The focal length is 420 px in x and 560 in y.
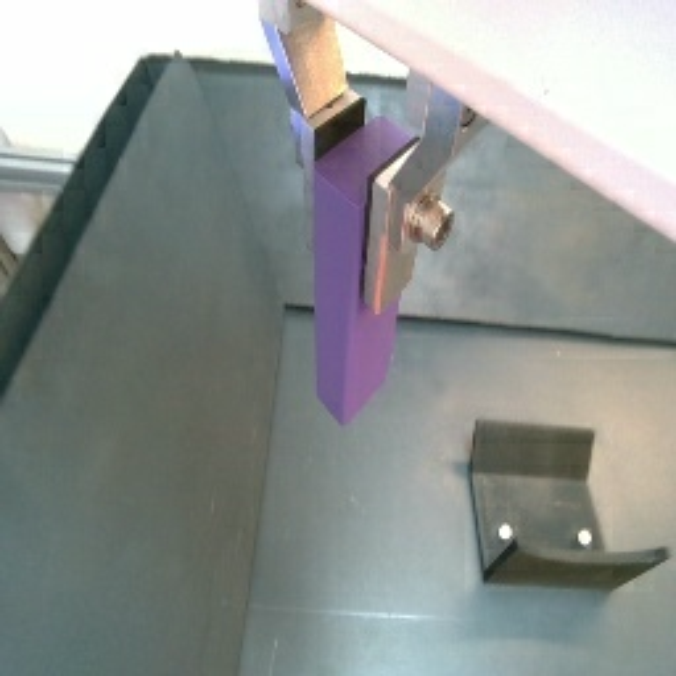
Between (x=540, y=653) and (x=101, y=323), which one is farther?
(x=540, y=653)

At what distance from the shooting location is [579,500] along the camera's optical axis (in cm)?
40.4

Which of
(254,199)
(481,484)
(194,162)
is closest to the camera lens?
(481,484)

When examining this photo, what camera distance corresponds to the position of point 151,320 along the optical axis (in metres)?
0.340

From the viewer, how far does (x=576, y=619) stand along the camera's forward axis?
360 mm

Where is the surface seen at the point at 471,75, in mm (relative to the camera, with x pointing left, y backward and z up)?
(-25, -73, 36)

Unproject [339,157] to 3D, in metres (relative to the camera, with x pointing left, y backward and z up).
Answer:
(-0.003, -0.131, 0.044)

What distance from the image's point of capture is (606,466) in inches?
16.95

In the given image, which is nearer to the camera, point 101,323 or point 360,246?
point 360,246

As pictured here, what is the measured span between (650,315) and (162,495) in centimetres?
56.4

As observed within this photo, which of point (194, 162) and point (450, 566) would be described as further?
point (194, 162)

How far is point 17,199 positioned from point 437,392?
69.3 cm

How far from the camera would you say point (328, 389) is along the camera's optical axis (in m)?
0.191

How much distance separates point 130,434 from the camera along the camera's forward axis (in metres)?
0.300

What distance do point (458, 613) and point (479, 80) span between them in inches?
14.34

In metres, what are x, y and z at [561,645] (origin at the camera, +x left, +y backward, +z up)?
(-0.197, -0.349, -0.195)

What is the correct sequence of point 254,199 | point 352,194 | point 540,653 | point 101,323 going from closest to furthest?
point 352,194, point 101,323, point 540,653, point 254,199

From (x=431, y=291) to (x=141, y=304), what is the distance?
322 mm

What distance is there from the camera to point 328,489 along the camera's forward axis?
0.403 metres

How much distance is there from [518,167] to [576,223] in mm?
85

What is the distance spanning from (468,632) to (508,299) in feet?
0.943

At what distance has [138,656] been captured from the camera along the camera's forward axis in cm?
26.6

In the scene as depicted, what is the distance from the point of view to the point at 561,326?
0.506 meters
